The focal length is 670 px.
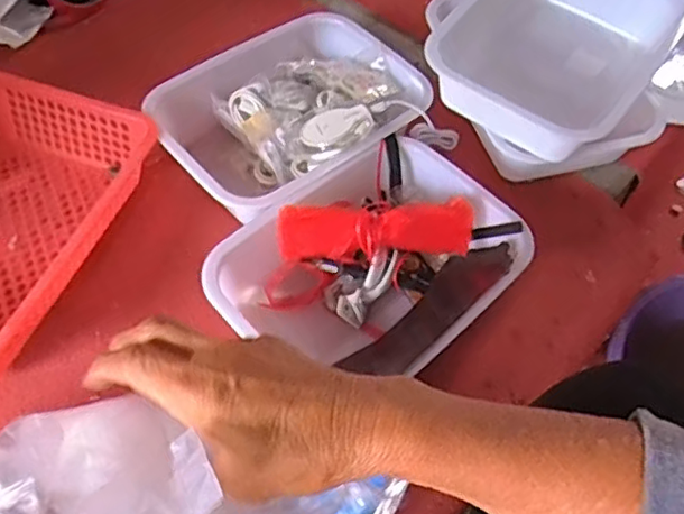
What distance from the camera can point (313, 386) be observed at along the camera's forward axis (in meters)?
0.304

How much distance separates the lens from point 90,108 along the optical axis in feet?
2.406

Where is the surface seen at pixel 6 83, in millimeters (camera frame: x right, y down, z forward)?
(-375, -193, 751)

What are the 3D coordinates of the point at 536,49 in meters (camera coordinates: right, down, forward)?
(0.236, -0.251, 0.816)

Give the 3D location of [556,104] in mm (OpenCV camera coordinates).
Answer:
(253, -179, 793)

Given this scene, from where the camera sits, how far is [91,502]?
0.934 ft

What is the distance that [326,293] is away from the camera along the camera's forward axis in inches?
26.81

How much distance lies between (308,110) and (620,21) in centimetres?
39.1

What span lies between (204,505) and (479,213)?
0.508 meters

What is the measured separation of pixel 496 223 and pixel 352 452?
0.445 meters

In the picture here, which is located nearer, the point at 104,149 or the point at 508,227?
the point at 508,227

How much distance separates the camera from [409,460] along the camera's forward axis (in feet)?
0.958

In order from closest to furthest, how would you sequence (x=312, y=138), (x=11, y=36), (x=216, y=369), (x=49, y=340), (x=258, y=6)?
1. (x=216, y=369)
2. (x=49, y=340)
3. (x=312, y=138)
4. (x=11, y=36)
5. (x=258, y=6)

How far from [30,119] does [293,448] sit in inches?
24.69

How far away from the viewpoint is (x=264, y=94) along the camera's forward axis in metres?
0.786

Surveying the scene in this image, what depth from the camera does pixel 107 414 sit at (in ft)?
1.017

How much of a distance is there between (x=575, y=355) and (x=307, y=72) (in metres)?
0.450

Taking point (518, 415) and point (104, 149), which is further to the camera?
point (104, 149)

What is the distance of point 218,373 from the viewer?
0.297 metres

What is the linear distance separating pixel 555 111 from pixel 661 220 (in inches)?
13.03

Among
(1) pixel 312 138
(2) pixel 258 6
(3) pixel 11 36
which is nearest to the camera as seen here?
(1) pixel 312 138

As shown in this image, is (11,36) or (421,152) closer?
(421,152)

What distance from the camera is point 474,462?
292mm
